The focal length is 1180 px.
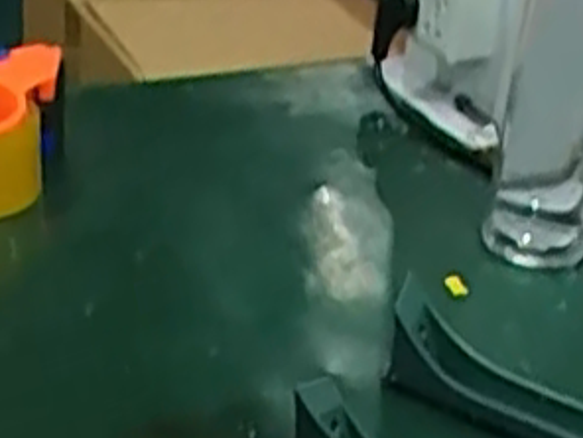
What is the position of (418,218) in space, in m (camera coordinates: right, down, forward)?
(0.089, 0.000, 0.844)

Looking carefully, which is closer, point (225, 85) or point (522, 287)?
point (522, 287)

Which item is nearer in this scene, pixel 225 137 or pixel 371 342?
pixel 371 342

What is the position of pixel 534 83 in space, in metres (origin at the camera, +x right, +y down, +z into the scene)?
(0.153, -0.085, 0.769)

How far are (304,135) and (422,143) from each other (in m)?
0.094

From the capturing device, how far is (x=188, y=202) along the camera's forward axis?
82.3 centimetres

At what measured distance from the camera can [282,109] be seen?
0.986 m

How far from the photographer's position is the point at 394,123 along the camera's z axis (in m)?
0.982

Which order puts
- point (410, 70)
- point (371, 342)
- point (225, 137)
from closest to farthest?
point (371, 342) < point (225, 137) < point (410, 70)

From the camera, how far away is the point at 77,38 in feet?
4.273

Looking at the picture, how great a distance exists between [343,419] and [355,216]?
11.52 inches

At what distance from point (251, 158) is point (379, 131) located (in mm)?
122

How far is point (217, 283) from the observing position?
2.474 feet

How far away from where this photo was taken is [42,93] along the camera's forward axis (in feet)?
2.709

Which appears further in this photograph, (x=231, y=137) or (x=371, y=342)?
(x=231, y=137)

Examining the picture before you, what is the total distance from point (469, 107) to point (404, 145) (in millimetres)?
93

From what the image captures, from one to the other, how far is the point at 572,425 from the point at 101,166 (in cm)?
36.4

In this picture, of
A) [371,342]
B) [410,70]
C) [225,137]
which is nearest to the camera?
[371,342]

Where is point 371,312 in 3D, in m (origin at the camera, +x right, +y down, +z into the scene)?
(0.050, 0.059, 0.748)

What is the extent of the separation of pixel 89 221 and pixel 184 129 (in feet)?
0.423

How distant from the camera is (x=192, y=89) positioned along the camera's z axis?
97.0cm

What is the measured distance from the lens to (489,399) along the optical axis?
0.625m

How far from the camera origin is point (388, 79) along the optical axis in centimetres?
105.4
